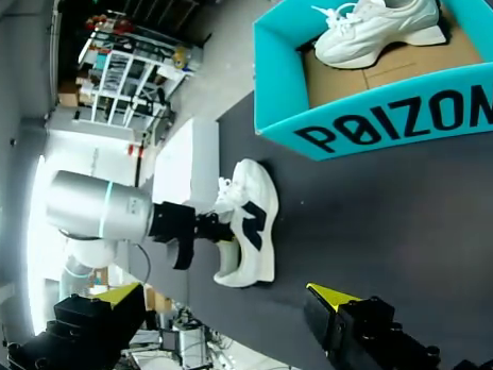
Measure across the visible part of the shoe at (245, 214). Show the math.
True span ≈ 27.8 cm
Edges: (245, 160), (245, 286)
Span in the image = 286 - 160 = 126 px
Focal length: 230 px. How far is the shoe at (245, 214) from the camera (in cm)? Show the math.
Distance from the camera = focal length · true span / span in the image = 230 · 27.8 / 126 = 50.7 cm
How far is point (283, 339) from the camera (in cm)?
41.8
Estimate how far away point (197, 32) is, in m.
3.288
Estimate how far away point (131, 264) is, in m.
1.725
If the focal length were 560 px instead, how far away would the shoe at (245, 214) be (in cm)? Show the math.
Distance from the camera = focal length · true span / span in the image = 560 · 27.8 / 126 = 123.6 cm
